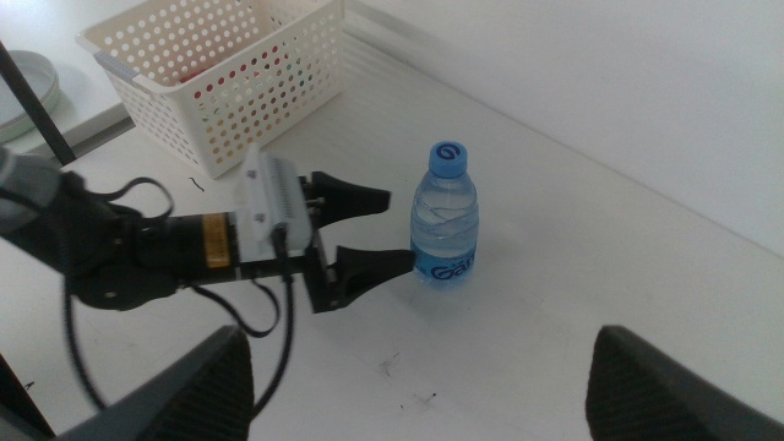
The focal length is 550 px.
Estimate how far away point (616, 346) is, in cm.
10.5
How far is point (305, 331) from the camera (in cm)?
52.8
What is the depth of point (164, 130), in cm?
63.9
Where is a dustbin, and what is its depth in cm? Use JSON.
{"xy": [221, 74], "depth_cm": 58.2}
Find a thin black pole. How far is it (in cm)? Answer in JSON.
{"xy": [30, 99], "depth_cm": 62.3}
